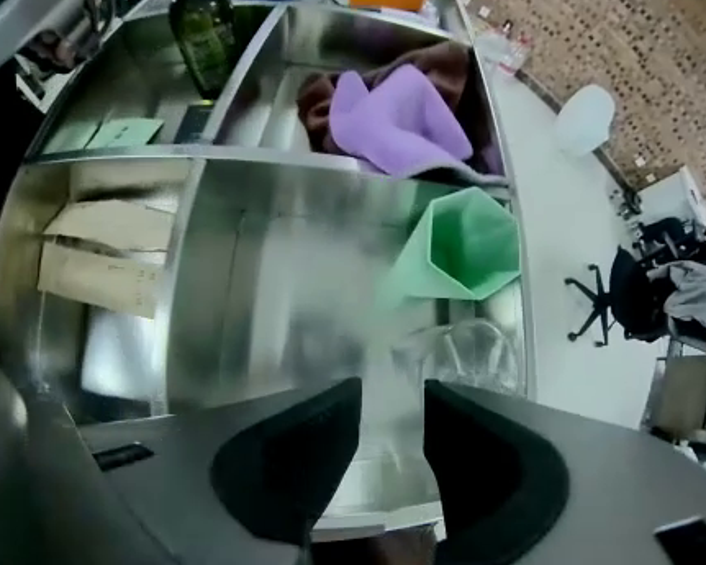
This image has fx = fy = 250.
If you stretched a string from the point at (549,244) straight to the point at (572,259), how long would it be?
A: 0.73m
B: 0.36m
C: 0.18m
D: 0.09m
B
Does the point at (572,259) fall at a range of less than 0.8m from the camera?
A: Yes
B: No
B
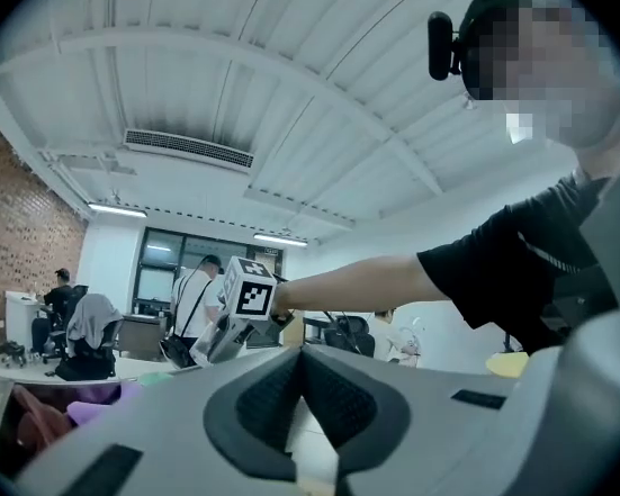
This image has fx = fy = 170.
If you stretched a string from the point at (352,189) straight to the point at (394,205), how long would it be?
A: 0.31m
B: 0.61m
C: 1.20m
C
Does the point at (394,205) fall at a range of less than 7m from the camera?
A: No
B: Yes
B
